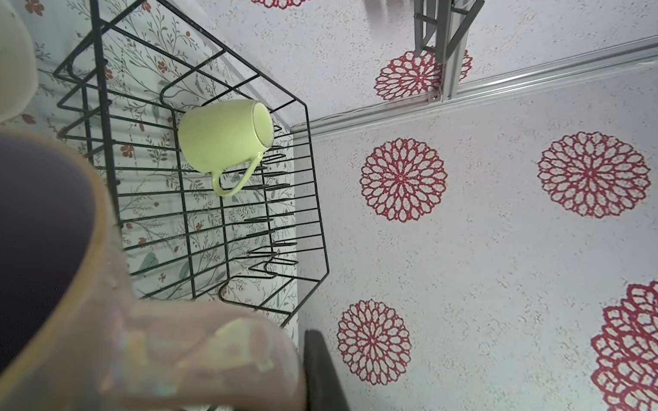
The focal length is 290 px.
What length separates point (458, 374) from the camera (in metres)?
0.666

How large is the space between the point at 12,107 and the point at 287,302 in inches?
23.73

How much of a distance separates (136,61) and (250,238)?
327 mm

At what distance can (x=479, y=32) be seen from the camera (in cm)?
57.1

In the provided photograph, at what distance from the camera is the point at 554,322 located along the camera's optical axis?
63.6 cm

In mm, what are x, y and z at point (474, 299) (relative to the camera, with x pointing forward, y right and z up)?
(680, 304, -186)

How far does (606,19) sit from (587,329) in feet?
1.753

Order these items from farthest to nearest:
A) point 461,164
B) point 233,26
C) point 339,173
1. point 339,173
2. point 461,164
3. point 233,26

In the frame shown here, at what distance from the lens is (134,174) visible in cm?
30.7

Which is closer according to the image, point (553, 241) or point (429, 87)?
point (553, 241)

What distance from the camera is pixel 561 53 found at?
0.657 meters

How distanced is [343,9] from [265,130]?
291mm

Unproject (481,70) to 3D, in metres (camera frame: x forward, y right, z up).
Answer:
(0.685, 0.339, 0.290)

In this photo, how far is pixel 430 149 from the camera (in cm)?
76.3

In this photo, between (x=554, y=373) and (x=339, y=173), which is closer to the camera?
(x=554, y=373)

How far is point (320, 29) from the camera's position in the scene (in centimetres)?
52.4

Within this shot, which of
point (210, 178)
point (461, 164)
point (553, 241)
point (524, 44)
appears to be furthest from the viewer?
point (461, 164)

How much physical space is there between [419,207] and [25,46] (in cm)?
72.9

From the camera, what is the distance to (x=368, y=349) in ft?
2.374

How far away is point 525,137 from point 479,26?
275mm

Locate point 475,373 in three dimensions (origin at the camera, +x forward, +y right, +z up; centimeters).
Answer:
(65.8, 29.1, -31.8)

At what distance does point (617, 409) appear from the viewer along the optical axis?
59.3cm

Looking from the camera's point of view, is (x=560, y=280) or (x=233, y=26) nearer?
(x=233, y=26)
